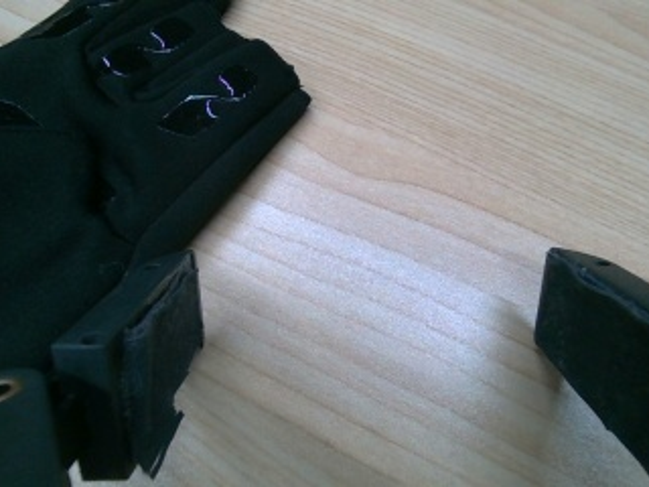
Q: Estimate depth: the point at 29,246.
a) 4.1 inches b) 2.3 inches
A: a
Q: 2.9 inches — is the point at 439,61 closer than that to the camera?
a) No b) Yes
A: a
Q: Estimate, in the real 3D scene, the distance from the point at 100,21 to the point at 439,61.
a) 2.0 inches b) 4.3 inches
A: b
